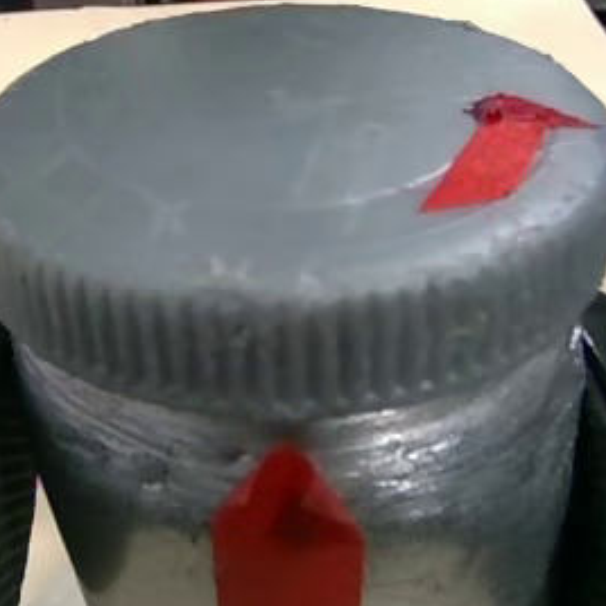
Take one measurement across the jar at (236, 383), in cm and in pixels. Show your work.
Actual span: about 4.1 cm
Edges: (26, 383), (579, 383)
Span in the image = 579 - 26 = 553 px
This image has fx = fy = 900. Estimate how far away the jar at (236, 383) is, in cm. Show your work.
Distance = focal length * actual span / span in the image = 900 * 4.1 / 553 = 6.7 cm
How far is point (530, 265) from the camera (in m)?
0.06
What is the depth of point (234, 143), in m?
0.07
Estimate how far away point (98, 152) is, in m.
0.07
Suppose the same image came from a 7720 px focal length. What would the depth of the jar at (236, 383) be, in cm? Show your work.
Distance = focal length * actual span / span in the image = 7720 * 4.1 / 553 = 57.2 cm
